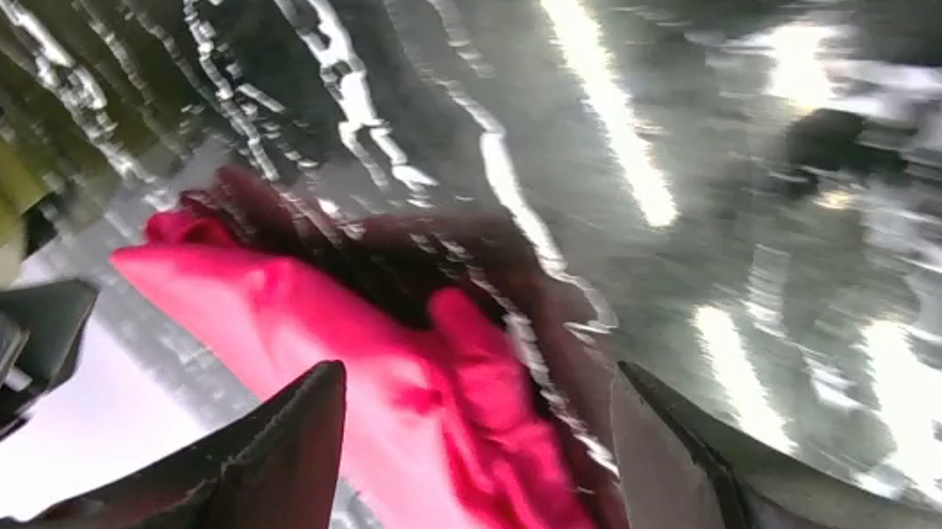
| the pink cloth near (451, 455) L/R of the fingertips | left |
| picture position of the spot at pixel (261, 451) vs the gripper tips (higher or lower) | lower |
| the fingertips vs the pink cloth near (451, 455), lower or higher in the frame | higher |
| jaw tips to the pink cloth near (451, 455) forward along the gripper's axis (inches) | 1.4 |
